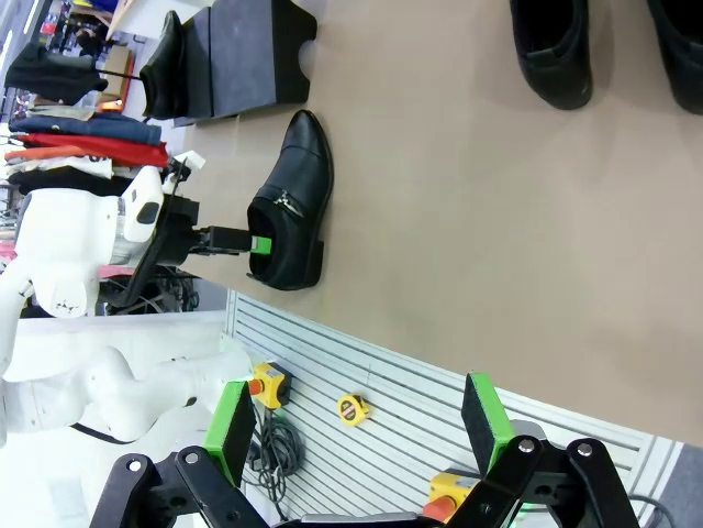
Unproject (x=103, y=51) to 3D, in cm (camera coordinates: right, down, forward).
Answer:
(-316.1, -281.5, 384.4)

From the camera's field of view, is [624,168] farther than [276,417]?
No

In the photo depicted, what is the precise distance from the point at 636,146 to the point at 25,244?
0.65 m

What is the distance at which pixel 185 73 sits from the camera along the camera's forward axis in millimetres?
774

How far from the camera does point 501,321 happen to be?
40.1cm

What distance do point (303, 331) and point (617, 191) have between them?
26.19 inches

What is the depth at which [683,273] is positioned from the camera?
0.27 meters

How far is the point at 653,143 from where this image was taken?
28.2 centimetres

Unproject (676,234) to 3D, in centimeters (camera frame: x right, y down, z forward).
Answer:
(29.3, -3.3, 27.3)

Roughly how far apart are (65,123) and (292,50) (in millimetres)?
1419

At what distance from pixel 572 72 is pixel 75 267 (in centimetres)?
54.5

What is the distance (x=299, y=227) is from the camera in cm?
54.0

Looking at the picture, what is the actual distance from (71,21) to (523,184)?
5.63 metres

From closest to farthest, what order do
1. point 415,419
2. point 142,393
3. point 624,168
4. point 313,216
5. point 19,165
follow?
point 624,168 → point 313,216 → point 415,419 → point 142,393 → point 19,165

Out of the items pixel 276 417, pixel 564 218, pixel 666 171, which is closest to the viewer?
pixel 666 171

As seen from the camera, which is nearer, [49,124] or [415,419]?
[415,419]

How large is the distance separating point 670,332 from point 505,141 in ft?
0.85

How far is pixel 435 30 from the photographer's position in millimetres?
443

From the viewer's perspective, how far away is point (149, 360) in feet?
6.03

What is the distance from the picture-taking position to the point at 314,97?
0.60 m

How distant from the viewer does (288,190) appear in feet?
1.78

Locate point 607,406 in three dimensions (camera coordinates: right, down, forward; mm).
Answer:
(250, 131, 315)

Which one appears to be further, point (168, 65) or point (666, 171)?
point (168, 65)
